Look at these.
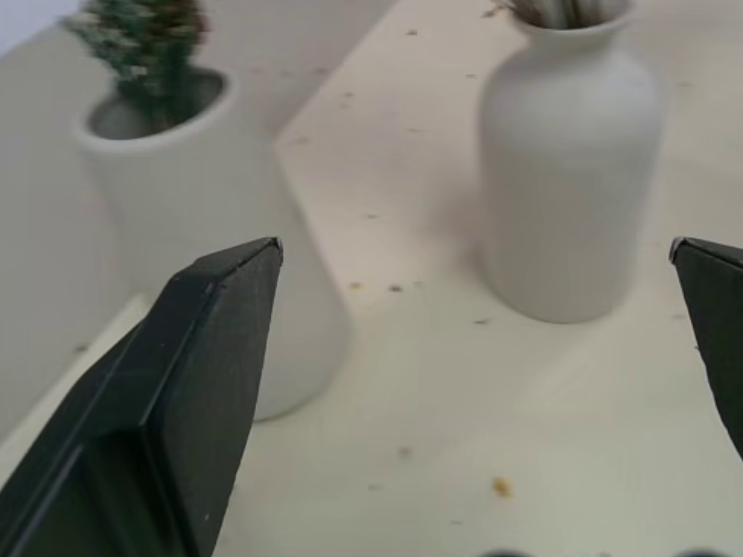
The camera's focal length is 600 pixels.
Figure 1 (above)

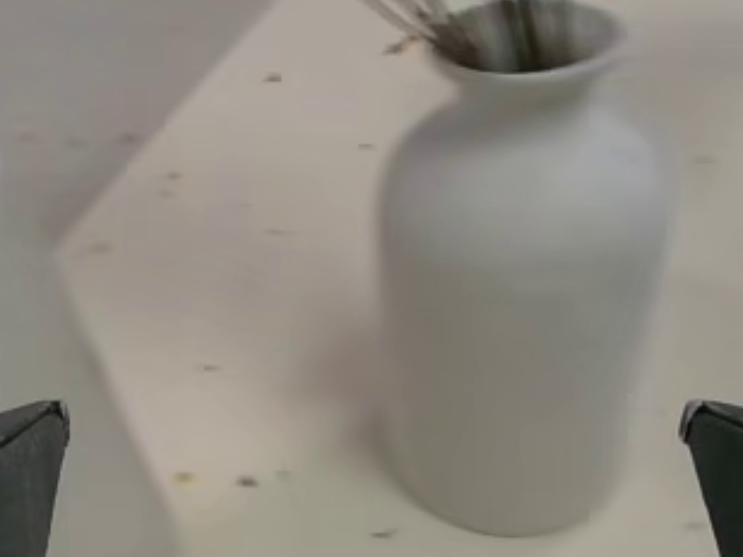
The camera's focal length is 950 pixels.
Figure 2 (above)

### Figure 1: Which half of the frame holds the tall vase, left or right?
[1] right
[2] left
1

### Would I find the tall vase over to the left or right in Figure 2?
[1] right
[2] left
1

